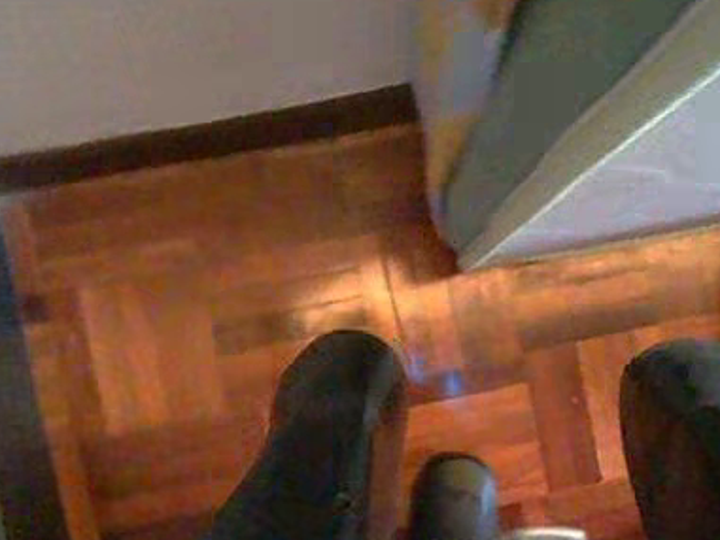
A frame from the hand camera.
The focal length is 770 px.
* **the point at x=157, y=182 distance from lens:** 26.2 inches
* **the point at x=443, y=431 distance from lens:** 25.2 inches
* **the point at x=637, y=91 distance from lens:** 6.8 inches
* **the point at x=346, y=248 distance from lens:** 25.7 inches
